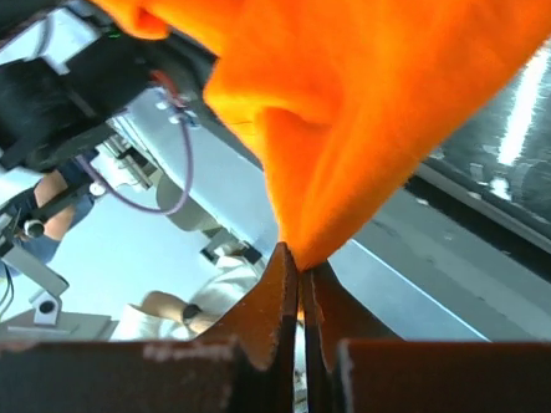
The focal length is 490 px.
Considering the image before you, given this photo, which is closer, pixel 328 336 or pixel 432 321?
pixel 328 336

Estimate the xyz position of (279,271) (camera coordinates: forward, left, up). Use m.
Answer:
(0.114, -0.001, -0.015)

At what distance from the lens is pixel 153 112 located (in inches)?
25.62

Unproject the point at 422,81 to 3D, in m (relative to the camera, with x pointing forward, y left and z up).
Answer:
(0.124, -0.038, 0.033)

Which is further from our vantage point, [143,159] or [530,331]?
[143,159]

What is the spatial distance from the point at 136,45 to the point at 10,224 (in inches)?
20.25

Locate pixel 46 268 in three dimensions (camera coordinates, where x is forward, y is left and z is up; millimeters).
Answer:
(894, 406, -109)

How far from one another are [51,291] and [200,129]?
554 millimetres

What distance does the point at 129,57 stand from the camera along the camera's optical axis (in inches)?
17.02

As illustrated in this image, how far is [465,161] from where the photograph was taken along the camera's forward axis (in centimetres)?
21.1

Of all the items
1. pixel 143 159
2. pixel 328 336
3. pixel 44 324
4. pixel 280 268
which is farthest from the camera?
pixel 143 159

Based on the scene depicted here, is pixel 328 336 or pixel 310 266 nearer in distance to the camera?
pixel 328 336

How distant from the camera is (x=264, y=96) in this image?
0.158 metres

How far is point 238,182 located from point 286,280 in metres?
0.460

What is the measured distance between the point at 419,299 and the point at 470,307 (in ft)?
0.220

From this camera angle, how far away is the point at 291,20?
155 millimetres

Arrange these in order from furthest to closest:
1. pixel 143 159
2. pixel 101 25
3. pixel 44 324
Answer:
pixel 143 159
pixel 44 324
pixel 101 25

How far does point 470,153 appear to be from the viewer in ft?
0.672

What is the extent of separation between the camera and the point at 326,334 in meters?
0.077

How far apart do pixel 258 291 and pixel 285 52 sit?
8.7cm

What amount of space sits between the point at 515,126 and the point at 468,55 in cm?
6.5

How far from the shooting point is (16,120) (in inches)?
15.24

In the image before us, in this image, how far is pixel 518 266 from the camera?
239mm
